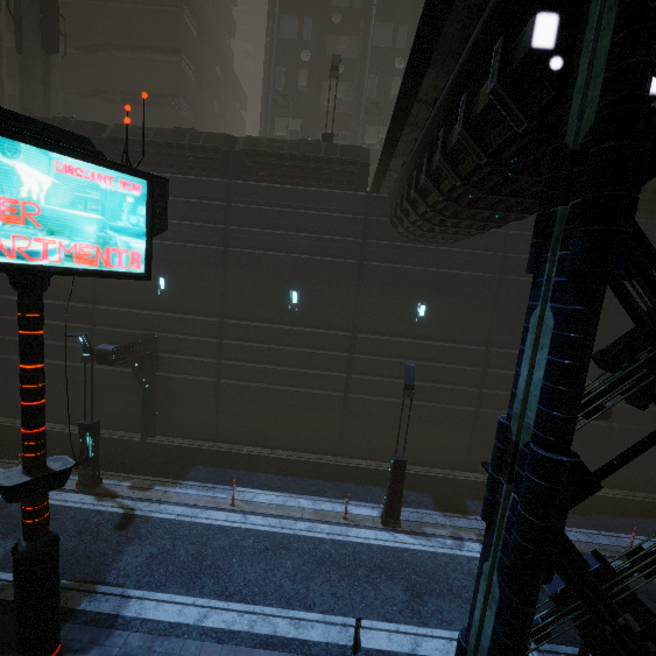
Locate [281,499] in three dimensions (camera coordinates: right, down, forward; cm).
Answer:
(-173, 636, 1356)

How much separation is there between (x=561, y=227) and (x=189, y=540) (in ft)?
40.1

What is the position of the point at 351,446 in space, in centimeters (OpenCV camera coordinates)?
(110, 566, 1750)

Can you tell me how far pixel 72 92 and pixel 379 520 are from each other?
3451cm

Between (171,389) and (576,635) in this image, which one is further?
(171,389)

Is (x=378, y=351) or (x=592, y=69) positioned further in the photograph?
(x=378, y=351)

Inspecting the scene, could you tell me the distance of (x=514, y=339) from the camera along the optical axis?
16.6m

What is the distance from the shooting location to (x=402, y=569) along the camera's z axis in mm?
10724

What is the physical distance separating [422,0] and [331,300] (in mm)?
22763

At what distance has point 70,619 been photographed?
8130mm

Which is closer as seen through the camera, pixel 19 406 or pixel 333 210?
pixel 333 210

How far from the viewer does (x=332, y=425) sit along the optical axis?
57.1 ft

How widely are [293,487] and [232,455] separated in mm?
3651

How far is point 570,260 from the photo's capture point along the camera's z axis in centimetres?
340

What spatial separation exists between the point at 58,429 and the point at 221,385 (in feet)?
26.3

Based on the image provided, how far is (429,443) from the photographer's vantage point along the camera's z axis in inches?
682

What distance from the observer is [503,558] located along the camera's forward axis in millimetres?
3965

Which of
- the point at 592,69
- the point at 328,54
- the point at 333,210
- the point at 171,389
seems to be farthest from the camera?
the point at 328,54

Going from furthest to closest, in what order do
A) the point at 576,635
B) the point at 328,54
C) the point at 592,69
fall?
the point at 328,54, the point at 576,635, the point at 592,69

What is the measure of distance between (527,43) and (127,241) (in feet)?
17.8

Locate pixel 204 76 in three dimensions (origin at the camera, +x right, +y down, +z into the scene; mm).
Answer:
(-9757, -19794, 30151)

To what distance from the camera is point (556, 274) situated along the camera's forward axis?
144 inches

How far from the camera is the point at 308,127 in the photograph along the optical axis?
82.4 ft
